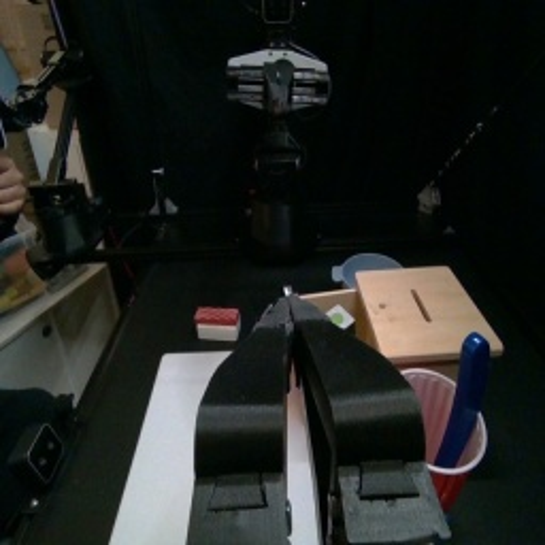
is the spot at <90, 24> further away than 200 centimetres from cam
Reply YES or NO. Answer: NO.
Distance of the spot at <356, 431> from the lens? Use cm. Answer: About 7.0 centimetres.
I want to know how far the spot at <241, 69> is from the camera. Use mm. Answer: About 562 millimetres.
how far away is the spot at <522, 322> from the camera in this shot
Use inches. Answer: About 23.7 inches.
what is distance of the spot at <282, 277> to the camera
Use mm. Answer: About 725 millimetres.
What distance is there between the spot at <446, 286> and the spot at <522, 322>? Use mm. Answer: About 247 millimetres.
